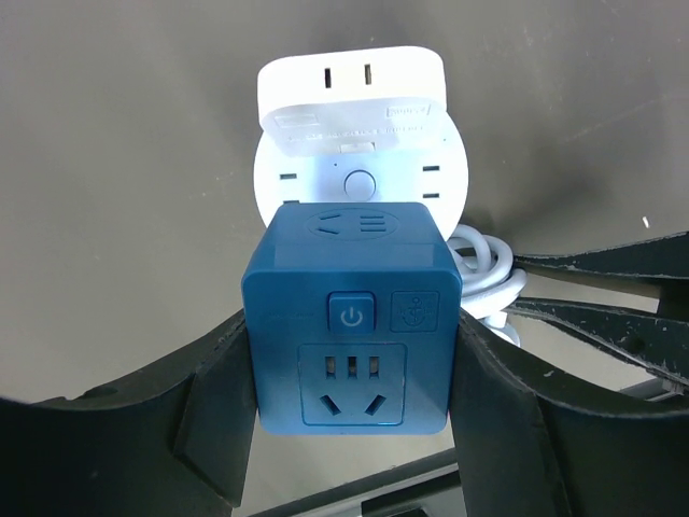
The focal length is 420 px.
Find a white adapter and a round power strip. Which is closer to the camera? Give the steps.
White adapter: at (357, 101), depth ≈ 13.8 cm
Round power strip: at (429, 177), depth ≈ 19.3 cm
Compare the depths: 13.8 < 19.3
Closer: white adapter
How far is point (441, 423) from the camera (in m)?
0.127
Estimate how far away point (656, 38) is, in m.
0.198
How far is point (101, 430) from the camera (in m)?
0.053
